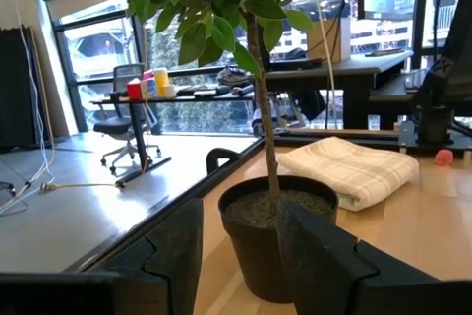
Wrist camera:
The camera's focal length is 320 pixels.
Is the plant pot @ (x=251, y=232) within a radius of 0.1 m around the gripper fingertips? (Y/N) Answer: N
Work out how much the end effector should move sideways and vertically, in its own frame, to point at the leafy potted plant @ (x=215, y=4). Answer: 0.009 m left; 0.081 m up
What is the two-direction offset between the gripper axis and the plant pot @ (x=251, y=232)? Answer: 0.023 m right; 0.104 m down
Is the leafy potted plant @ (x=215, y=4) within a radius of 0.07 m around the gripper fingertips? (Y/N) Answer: N
